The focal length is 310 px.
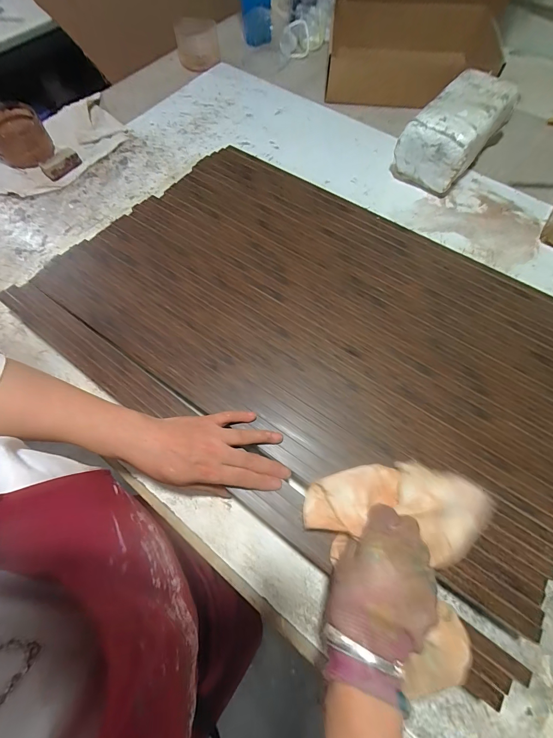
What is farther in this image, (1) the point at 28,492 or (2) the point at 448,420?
(2) the point at 448,420

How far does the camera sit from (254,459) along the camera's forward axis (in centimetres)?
34.1

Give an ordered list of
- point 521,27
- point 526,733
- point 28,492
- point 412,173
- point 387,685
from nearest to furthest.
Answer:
point 28,492
point 387,685
point 526,733
point 412,173
point 521,27

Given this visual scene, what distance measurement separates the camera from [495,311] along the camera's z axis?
0.44 metres

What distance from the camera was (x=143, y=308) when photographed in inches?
17.54

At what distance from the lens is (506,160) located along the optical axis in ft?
2.13

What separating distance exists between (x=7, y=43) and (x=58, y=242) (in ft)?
4.40

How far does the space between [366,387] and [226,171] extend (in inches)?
18.79

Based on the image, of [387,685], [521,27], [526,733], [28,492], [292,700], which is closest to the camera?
[28,492]

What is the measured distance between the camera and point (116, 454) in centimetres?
30.6

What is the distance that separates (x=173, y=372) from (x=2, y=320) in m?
0.32

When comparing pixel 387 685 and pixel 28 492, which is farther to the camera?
pixel 387 685

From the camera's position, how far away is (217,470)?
0.32 metres

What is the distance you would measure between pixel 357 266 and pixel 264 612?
47.0cm

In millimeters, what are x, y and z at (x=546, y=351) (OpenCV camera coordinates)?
(366, -23, 416)

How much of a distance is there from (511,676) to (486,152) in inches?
34.29

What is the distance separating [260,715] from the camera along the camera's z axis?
1009 millimetres

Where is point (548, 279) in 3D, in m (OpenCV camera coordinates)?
(0.465, -0.152, 0.524)

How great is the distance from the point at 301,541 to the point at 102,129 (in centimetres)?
91.5

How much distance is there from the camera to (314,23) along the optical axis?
0.77 m

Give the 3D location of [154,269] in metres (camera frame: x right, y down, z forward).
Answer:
(-0.189, -0.153, 0.474)

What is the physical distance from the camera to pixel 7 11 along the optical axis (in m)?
1.17
